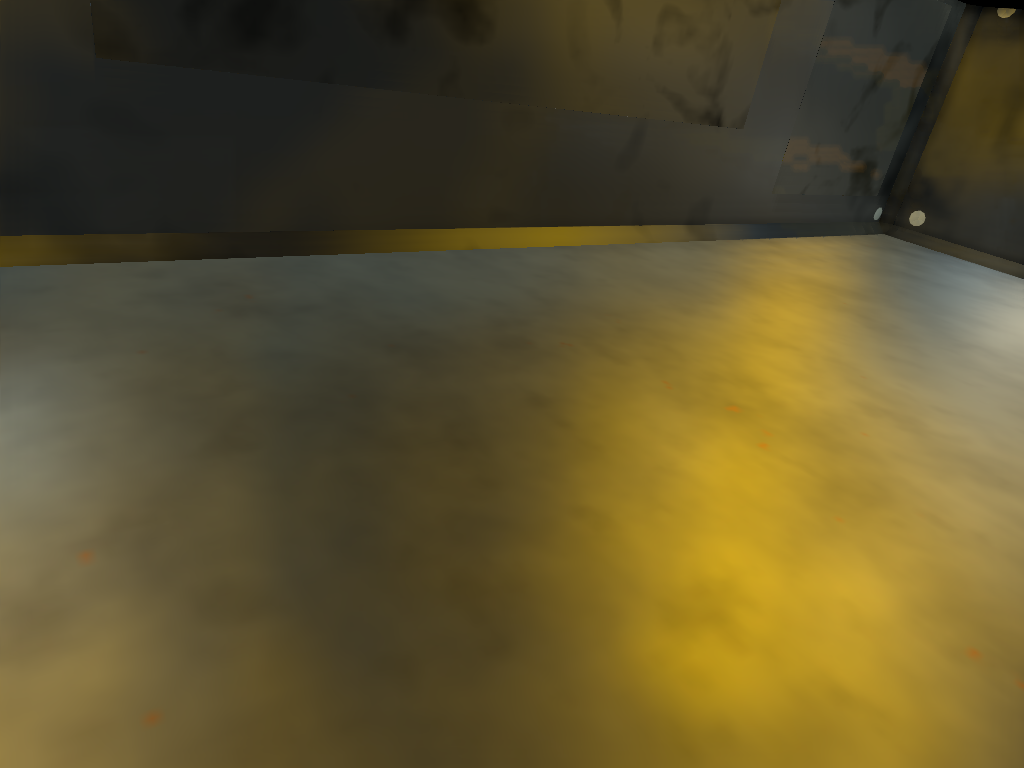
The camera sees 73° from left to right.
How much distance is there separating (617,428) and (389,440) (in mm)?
41

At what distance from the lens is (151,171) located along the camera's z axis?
0.505 ft

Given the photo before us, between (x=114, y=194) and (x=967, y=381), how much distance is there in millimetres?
208

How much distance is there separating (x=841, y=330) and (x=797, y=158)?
12.3 centimetres

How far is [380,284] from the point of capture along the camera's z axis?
0.168 m

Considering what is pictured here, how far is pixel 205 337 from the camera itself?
0.129 meters

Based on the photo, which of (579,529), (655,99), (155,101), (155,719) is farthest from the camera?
(655,99)

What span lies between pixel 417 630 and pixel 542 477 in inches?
1.42

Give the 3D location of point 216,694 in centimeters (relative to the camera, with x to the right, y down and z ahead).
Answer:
(-2.8, 2.9, 6.5)

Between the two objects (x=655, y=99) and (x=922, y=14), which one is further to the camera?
(x=922, y=14)

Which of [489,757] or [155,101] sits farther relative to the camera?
[155,101]

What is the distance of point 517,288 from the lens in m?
0.182

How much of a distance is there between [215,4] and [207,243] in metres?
0.052

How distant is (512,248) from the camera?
0.216 m

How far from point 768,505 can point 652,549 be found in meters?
0.026

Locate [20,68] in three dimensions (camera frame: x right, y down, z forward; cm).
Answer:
(-9.5, -6.1, 13.3)

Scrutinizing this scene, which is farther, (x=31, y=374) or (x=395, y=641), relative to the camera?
(x=31, y=374)

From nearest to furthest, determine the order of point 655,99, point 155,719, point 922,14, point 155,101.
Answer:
point 155,719 → point 155,101 → point 655,99 → point 922,14

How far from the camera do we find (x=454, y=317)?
157mm

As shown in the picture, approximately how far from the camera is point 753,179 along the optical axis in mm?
277

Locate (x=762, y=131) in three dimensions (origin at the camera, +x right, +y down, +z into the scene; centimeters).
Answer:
(9.7, -9.8, 26.6)

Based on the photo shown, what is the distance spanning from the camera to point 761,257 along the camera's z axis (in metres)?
0.259

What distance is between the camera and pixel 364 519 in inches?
3.55
